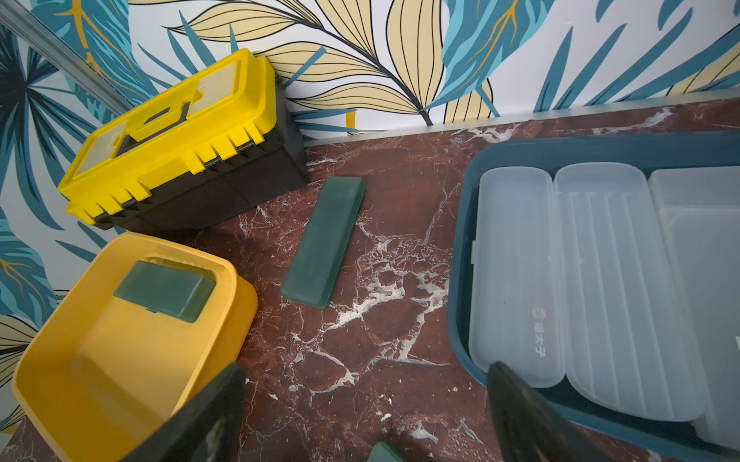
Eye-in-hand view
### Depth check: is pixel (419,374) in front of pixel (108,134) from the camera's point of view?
Yes.

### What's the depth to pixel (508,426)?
8.2cm.

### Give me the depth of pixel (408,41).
38.2cm.

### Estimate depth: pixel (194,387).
29.4cm.

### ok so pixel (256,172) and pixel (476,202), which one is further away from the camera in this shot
Pixel (256,172).

